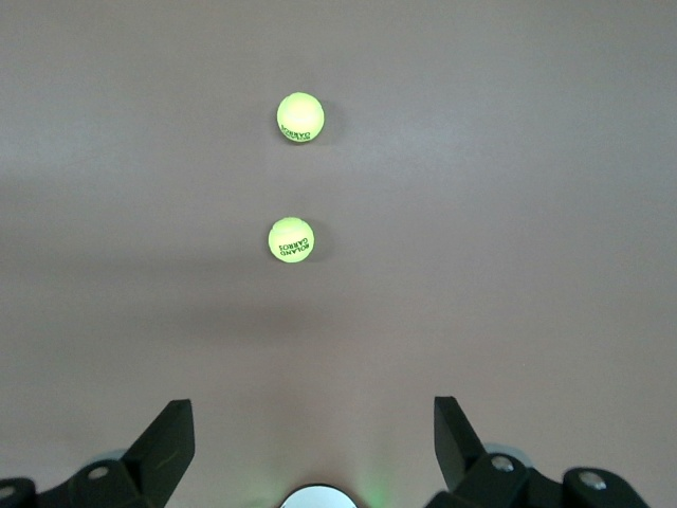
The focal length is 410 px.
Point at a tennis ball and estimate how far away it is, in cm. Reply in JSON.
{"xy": [290, 237], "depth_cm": 58.7}
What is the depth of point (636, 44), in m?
0.599
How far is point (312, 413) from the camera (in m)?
0.696
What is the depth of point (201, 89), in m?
0.614
